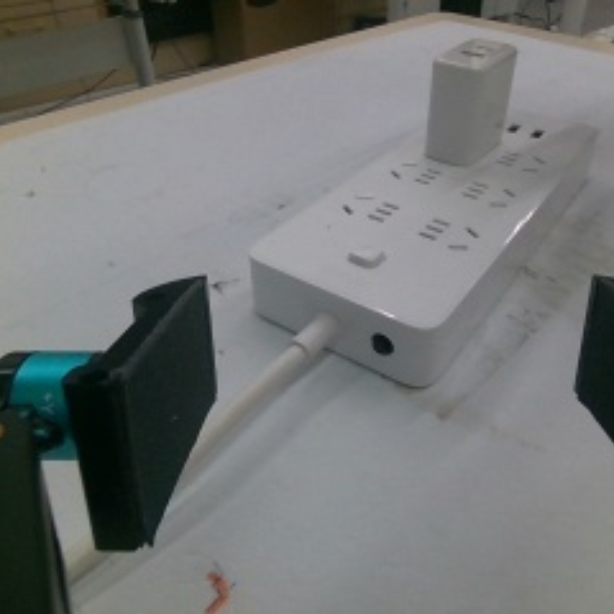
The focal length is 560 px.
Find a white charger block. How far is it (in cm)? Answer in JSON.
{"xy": [474, 67], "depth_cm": 25.2}
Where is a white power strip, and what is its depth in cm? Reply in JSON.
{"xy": [402, 251], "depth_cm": 22.4}
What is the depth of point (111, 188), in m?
0.330
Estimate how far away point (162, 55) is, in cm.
251.8
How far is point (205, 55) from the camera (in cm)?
267.8
